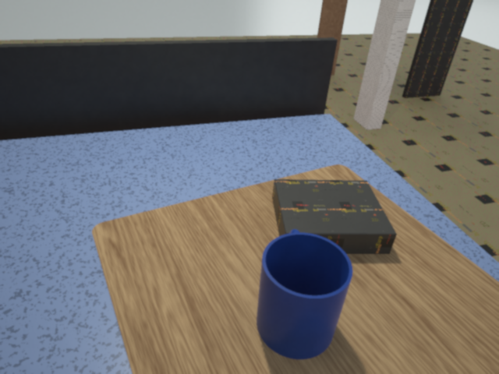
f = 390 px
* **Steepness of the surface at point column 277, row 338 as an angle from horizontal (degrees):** 89
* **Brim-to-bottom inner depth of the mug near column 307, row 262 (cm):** 8.4
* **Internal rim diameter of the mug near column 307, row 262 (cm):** 7.5
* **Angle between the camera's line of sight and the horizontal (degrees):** 34
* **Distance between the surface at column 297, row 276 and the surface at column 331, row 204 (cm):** 13.8
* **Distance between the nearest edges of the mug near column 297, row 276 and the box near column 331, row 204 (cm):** 2.9
